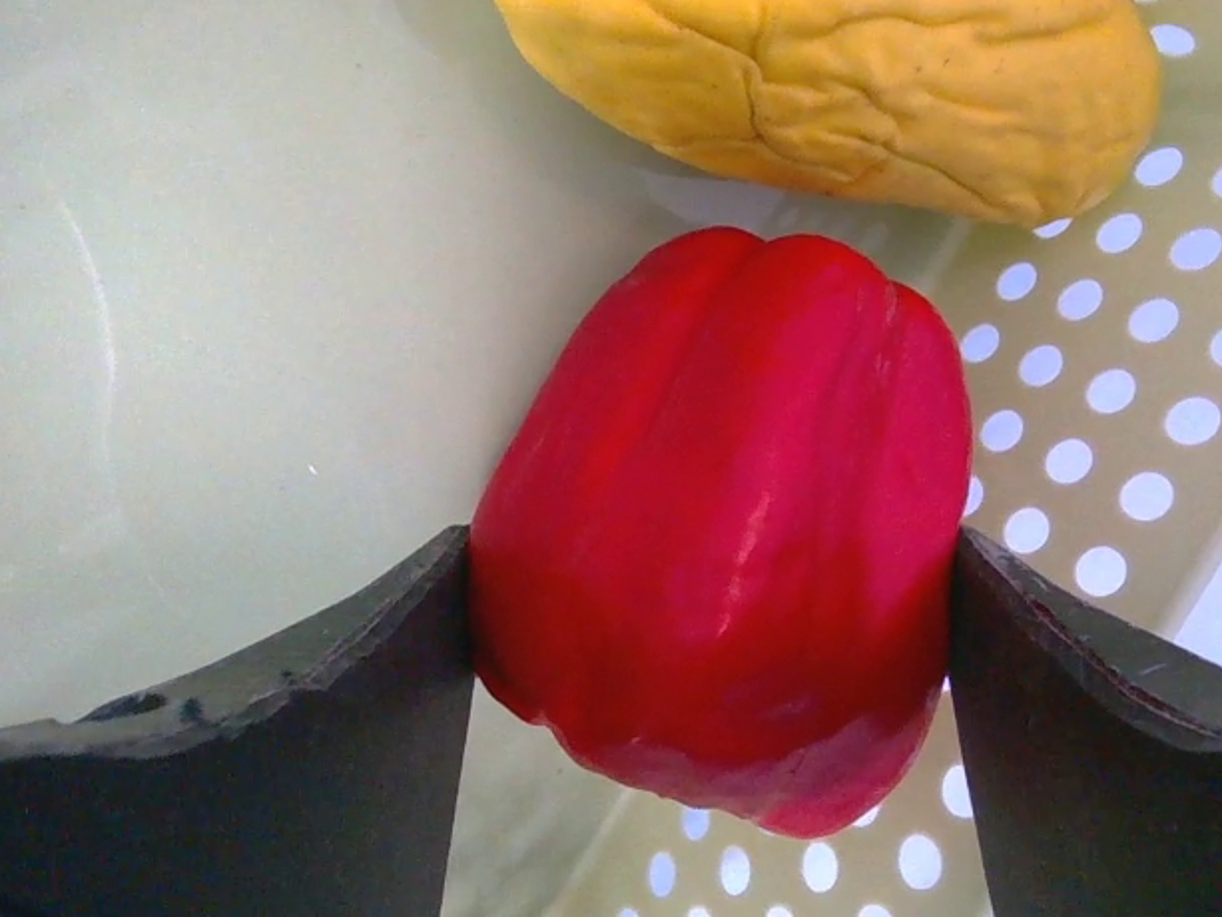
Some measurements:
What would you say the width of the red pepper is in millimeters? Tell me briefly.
70 mm wide.
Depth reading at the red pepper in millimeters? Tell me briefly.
Estimated at 111 mm.
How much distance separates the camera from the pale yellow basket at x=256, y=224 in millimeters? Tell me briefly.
Depth: 124 mm.
